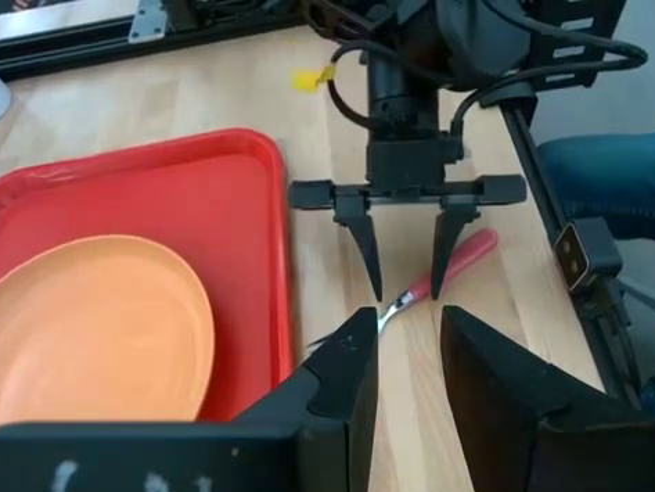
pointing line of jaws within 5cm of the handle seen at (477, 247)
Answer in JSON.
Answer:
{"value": false}
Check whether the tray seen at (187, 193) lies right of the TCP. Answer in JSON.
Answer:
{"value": false}
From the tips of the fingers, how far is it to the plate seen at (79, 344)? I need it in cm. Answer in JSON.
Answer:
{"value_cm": 39.4}
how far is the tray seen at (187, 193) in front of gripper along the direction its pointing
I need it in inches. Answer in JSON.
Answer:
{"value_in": 14.5}
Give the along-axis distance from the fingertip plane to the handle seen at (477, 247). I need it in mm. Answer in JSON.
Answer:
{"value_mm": 274}
